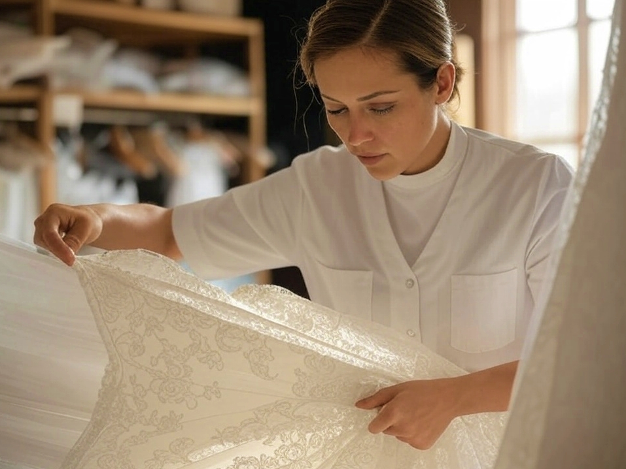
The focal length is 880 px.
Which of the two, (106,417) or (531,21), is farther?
(531,21)

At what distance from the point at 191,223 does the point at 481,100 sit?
7.50 ft

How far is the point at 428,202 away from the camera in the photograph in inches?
60.2

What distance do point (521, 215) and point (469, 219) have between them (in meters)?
0.09

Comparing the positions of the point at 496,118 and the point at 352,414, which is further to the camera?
the point at 496,118

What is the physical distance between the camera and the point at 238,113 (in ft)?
13.1

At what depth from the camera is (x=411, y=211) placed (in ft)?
5.07

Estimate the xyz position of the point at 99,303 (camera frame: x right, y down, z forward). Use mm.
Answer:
(-292, 94, 1208)

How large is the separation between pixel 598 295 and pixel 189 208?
1007 mm

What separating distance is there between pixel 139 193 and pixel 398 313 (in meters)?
2.63

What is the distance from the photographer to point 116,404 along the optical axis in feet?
3.87

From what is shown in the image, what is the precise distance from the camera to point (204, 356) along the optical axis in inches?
47.4

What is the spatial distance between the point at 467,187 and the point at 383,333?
31 centimetres

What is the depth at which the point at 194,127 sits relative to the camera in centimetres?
398

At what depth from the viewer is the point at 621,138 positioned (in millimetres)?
784

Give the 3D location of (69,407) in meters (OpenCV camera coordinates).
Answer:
(-0.36, 0.25, 1.30)

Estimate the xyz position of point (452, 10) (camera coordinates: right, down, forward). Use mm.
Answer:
(578, -933, 3671)

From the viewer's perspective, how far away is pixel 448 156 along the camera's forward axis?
1.50 metres

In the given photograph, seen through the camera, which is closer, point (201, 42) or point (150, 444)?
point (150, 444)

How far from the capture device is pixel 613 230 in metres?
0.78

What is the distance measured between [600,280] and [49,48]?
2.82 metres
